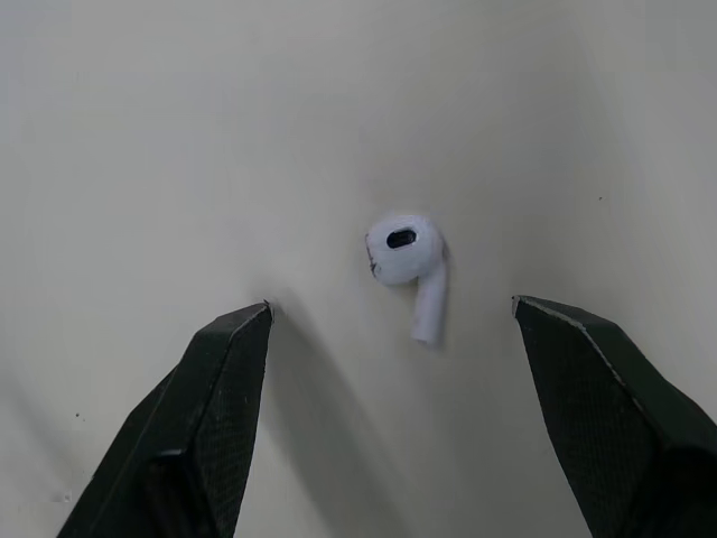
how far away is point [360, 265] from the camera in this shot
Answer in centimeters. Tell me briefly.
Seen from the camera, point [360, 265] lies at a depth of 10.2 cm.
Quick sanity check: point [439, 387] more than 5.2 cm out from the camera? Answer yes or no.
Yes.
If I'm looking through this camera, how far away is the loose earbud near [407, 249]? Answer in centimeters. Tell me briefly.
Along the camera's viewing axis, the loose earbud near [407, 249] is 9.7 cm out.
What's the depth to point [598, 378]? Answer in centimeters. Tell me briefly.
Point [598, 378] is at a depth of 6.8 cm.
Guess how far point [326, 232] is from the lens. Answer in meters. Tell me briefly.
The camera sees point [326, 232] at a depth of 0.101 m.
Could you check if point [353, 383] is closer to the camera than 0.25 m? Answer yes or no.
Yes.
